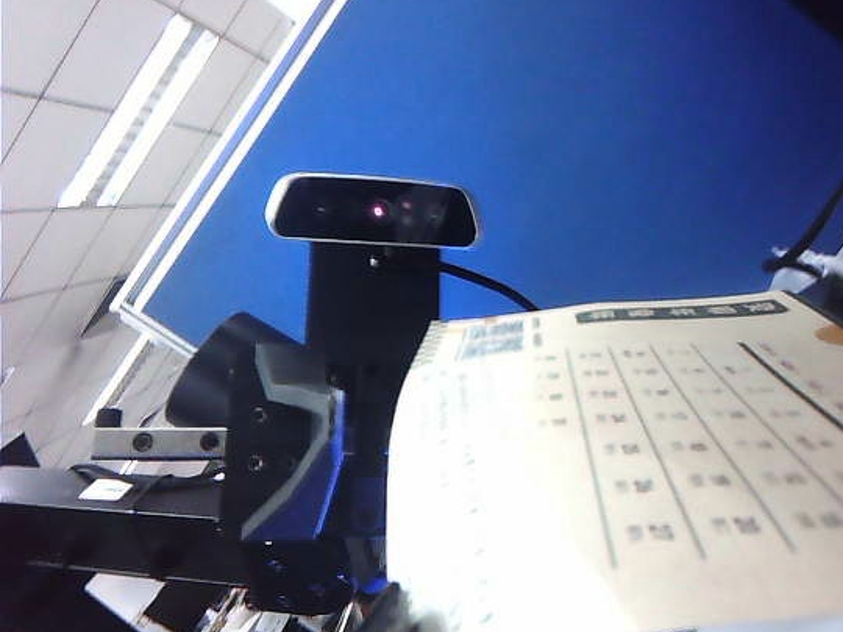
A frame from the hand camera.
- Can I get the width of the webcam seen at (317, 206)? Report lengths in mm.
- ~23 mm
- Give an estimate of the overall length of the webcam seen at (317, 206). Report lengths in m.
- ~0.073 m
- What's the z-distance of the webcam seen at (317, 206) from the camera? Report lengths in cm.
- ~25.2 cm
